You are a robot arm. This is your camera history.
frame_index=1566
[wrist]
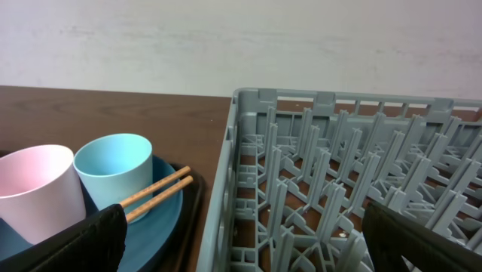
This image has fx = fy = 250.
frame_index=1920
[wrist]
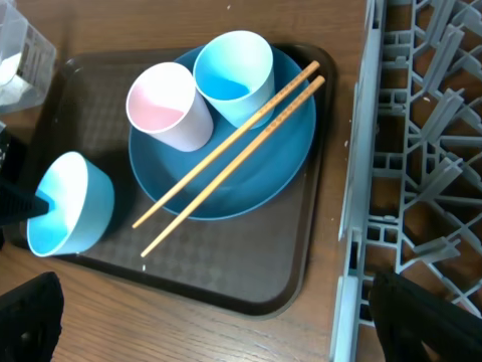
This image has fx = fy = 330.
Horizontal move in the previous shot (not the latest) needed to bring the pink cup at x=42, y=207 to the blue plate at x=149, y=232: right.
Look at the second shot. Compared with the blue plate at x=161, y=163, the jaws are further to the right in the image.
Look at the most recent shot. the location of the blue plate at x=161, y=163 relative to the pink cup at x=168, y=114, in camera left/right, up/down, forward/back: 0.3 inches to the left, 2.2 inches down and 0.5 inches forward
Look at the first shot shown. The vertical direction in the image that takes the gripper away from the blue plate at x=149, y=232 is up.
